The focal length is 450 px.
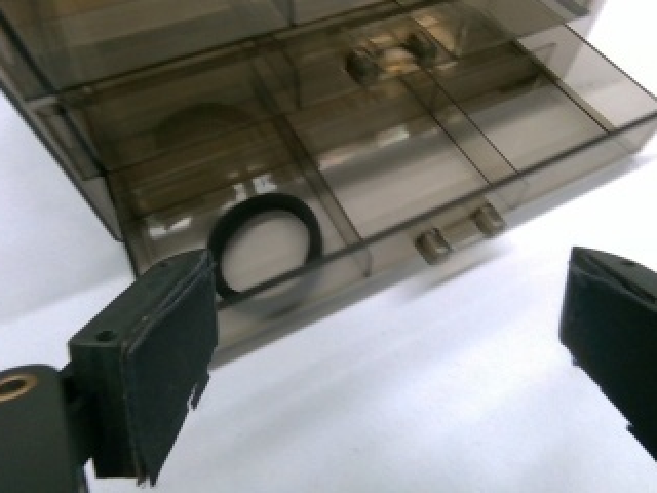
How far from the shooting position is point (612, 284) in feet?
0.261

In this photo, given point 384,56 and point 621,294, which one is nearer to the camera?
point 621,294

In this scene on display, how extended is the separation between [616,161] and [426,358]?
0.446 ft

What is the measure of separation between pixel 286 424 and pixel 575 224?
145 mm

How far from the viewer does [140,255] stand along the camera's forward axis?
0.171 meters

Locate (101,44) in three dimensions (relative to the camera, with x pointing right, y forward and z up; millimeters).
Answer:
(-61, 119, 54)

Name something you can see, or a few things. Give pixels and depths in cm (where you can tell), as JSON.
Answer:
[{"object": "drawer handle", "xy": [460, 233], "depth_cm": 16.3}, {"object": "black ring", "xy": [265, 245]}]

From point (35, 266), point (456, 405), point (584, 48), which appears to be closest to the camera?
point (456, 405)

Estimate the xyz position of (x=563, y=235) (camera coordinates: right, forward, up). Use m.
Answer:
(0.100, 0.186, 0.005)

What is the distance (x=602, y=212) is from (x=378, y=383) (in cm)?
12.8

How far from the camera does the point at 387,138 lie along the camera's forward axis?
212 millimetres

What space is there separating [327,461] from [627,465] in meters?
0.097

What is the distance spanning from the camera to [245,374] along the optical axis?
15.4 cm

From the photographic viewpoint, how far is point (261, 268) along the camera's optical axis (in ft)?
0.575

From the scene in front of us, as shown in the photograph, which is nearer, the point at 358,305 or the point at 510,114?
the point at 358,305

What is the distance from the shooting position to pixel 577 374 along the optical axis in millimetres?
156

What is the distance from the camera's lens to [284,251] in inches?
7.06

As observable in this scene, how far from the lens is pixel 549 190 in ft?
0.627
